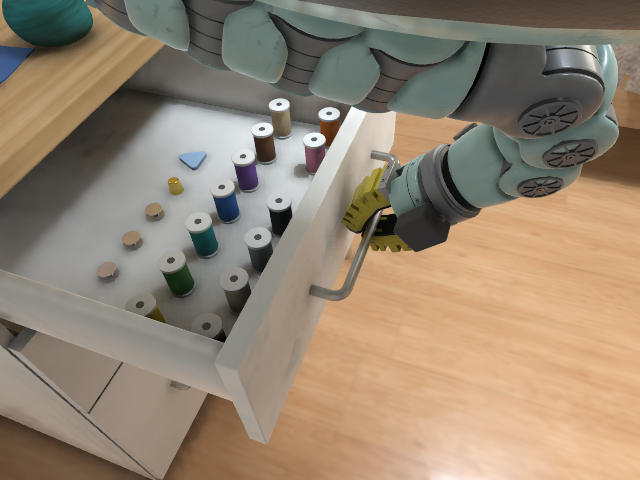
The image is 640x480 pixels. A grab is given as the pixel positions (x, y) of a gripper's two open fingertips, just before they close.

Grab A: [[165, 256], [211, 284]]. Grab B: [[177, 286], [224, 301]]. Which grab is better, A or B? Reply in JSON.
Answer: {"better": "A", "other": "finger_hits_object"}

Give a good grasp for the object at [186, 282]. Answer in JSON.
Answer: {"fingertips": [[156, 289], [201, 269]]}

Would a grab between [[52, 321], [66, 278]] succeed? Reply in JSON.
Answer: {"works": false, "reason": "misses"}

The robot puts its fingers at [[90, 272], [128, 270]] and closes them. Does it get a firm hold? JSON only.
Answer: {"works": true}

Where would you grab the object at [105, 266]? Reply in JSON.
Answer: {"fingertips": [[90, 284], [127, 263]]}

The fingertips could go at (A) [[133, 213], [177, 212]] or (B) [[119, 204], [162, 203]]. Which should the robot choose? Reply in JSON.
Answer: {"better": "A", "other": "misses"}

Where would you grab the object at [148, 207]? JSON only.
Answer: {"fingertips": [[138, 220], [171, 208]]}

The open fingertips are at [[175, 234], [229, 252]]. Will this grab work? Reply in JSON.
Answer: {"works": true}

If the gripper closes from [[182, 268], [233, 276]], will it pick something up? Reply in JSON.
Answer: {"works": false, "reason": "misses"}

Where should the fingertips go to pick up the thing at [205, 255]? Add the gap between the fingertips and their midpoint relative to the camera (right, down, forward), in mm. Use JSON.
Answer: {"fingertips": [[182, 247], [225, 232]], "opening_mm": 49, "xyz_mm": [-128, 0, 540]}

